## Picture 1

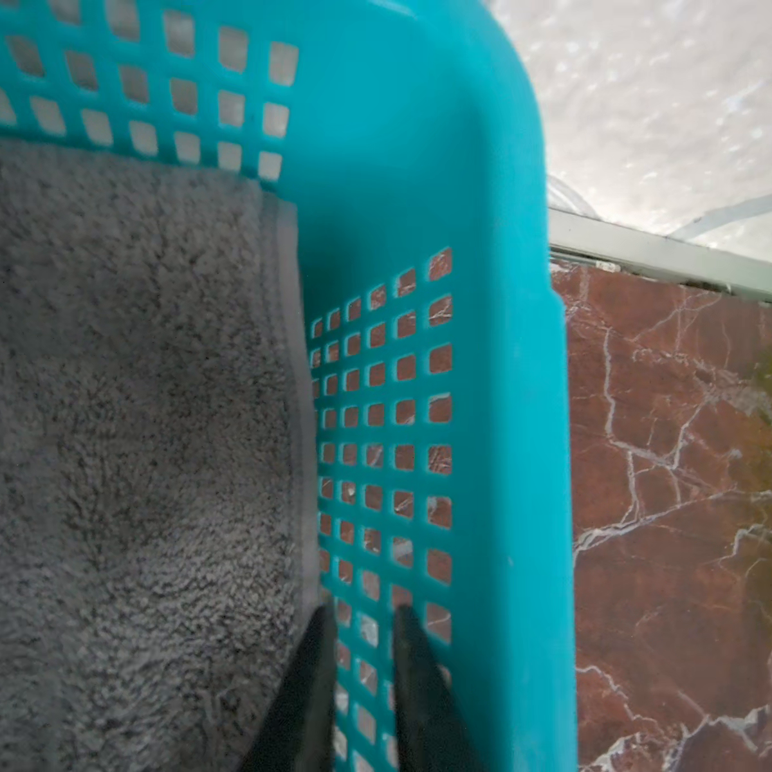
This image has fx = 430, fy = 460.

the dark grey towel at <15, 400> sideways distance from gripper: Left by 9.3 centimeters
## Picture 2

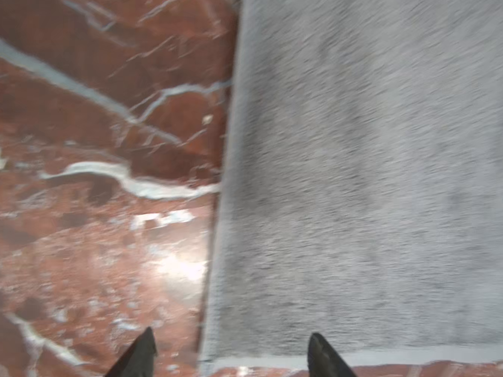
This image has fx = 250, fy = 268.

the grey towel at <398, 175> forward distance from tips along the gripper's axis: 9.8 centimeters
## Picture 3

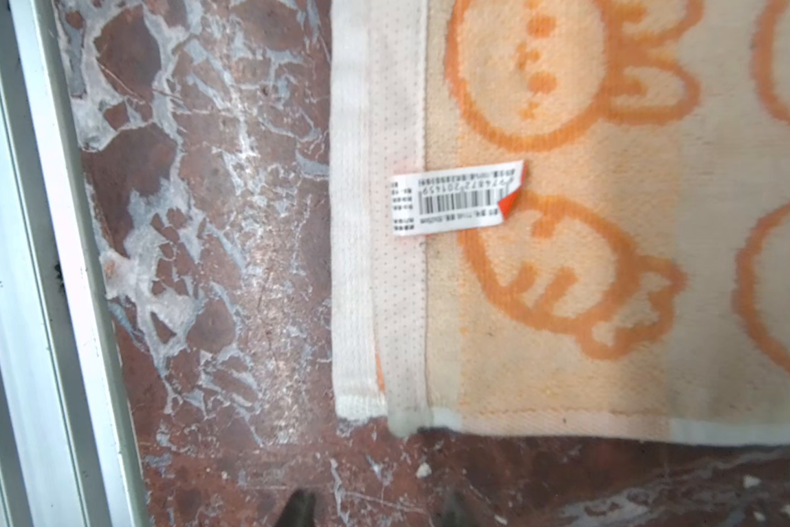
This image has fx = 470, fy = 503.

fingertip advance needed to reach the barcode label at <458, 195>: 6.7 centimeters
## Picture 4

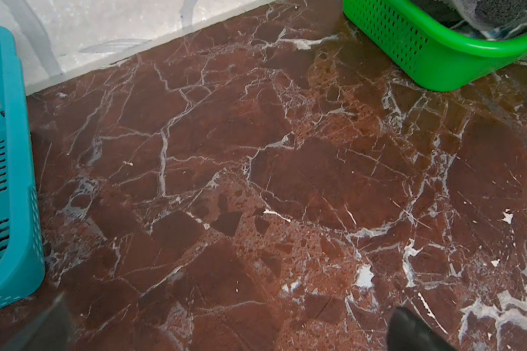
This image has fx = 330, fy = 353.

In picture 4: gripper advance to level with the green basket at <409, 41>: 32.6 centimeters
